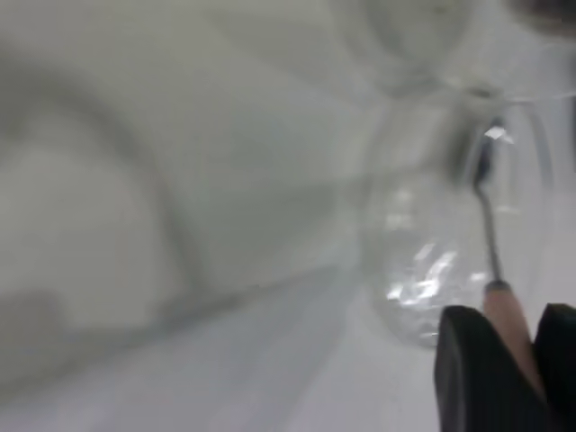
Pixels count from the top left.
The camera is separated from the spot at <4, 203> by 9.2 centimeters.
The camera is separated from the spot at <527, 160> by 23.8 centimeters.
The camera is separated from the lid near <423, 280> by 18.7 centimeters.
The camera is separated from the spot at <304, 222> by 14.3 centimeters.
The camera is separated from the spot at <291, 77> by 13.5 centimeters.
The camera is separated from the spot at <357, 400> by 16.7 centimeters.
